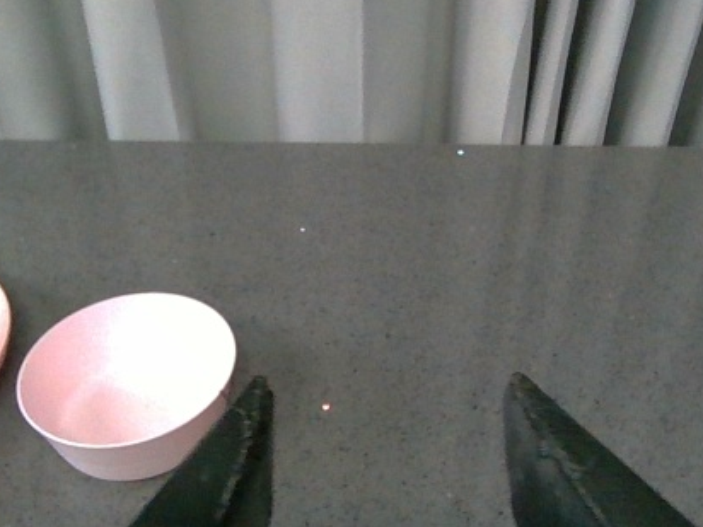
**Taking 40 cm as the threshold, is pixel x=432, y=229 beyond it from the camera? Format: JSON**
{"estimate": true}

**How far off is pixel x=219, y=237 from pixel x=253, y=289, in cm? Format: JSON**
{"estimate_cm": 8.0}

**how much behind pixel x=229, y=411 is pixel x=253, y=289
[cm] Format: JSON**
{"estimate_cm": 41.4}

